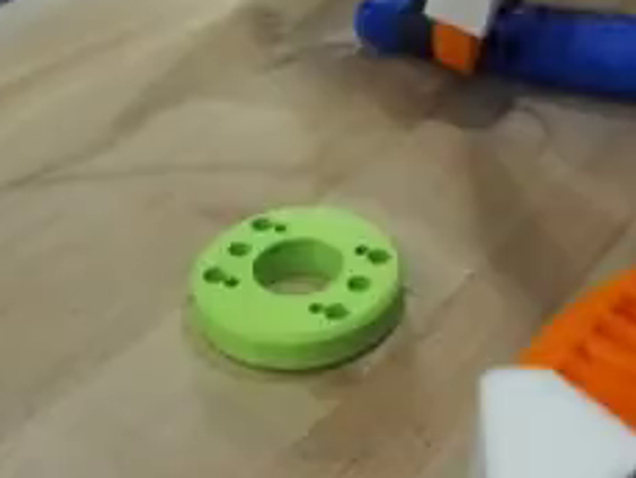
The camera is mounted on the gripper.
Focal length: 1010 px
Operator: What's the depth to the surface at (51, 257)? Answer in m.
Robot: approximately 0.479 m
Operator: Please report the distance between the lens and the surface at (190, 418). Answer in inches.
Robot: approximately 15.4 in
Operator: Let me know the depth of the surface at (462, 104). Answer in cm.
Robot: approximately 56.9 cm
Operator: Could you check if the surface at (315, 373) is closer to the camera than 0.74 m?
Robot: yes
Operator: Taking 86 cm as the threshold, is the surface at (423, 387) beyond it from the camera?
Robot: no
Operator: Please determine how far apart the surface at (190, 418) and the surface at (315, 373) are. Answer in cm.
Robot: approximately 5.1 cm
